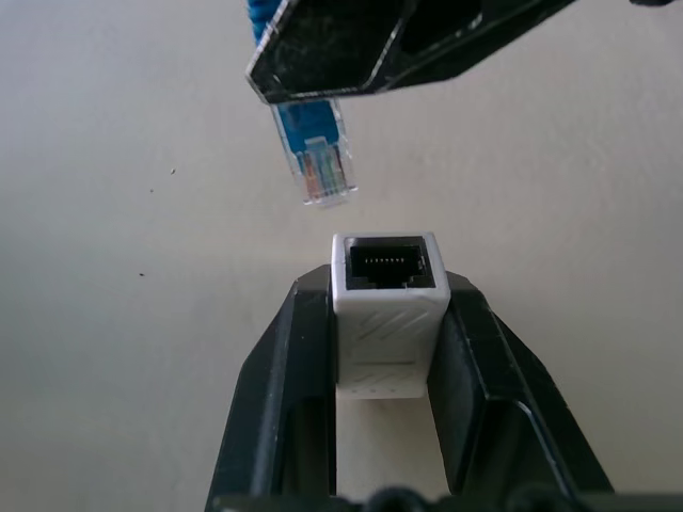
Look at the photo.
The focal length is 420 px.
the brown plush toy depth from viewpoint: not in this picture
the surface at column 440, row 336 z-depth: 7.7 centimeters
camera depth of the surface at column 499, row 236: 12.5 centimeters
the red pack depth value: not in the image
